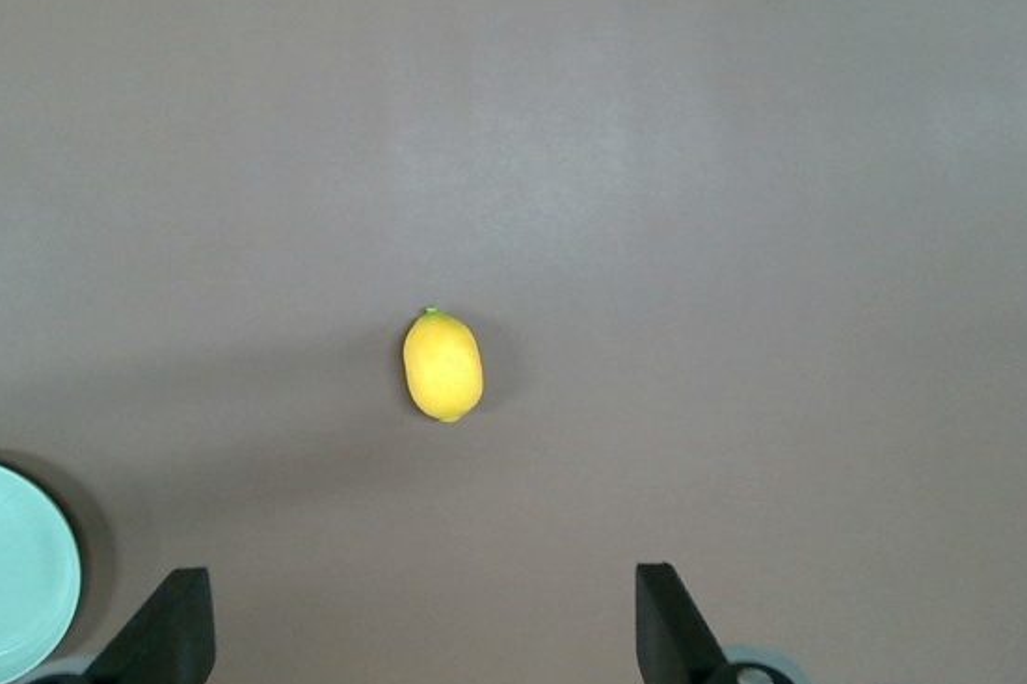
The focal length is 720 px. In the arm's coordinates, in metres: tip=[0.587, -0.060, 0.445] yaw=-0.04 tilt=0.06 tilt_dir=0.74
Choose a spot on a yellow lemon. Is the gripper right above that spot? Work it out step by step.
Yellow lemon: at (443, 367)
Where the gripper would land: (433, 354)
Offset right in the image: about 0.007 m
Offset up in the image: about -0.010 m
Image right, in the arm's axes = (cos(yaw), sin(yaw)) = (cos(-0.04), sin(-0.04)) = (0.999, -0.040)
Image up, in the arm's axes = (-sin(yaw), cos(yaw)) = (0.040, 0.999)
Move = offset right * image right + offset up * image up = 0.007 * (0.999, -0.040) + (-0.010) * (0.040, 0.999) = (0.007, -0.010) m
Goal = tip + move = (0.587, -0.060) + (0.007, -0.010) = (0.594, -0.070) m
Length of the move = sqrt(0.007^2 + (-0.010)^2) = 0.012 m
Lined up (within 0.02 m)? 0.012 < 0.02, so yes
